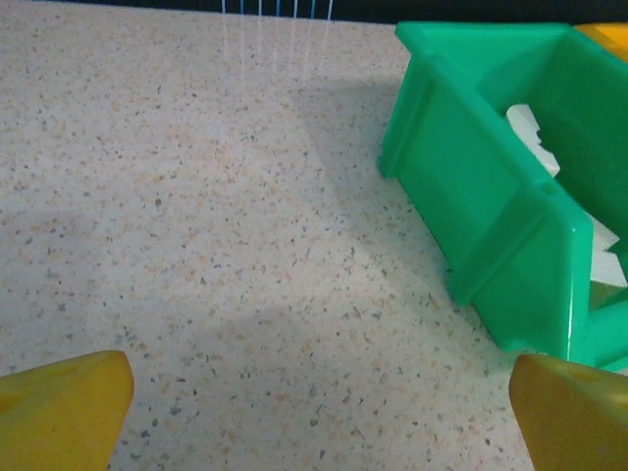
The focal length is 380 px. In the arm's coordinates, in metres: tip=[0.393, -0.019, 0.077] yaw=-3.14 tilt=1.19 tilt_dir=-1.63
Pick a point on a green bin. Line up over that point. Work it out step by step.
Green bin: pixel (511, 226)
Where the gripper would land: (294, 440)
Gap right in the image ≈ 0.076 m
Gap up in the image ≈ 0.064 m
Image right, in the arm's axes = (cos(yaw), sin(yaw)) = (cos(-3.14), sin(-3.14)) = (-1.000, -0.002)
Image up, in the arm's axes = (-sin(yaw), cos(yaw)) = (0.002, -1.000)
Move = gap right × image right + gap up × image up = 0.076 × (-1.000, -0.002) + 0.064 × (0.002, -1.000) = (-0.076, -0.064) m
Goal = tip + move = (0.393, -0.019) + (-0.076, -0.064) = (0.317, -0.083) m
Distance to move = √((-0.076)² + (-0.064)²) = 0.099 m
Lined up to begin with (within 0.02 m)? 0.099 ≥ 0.02, so no
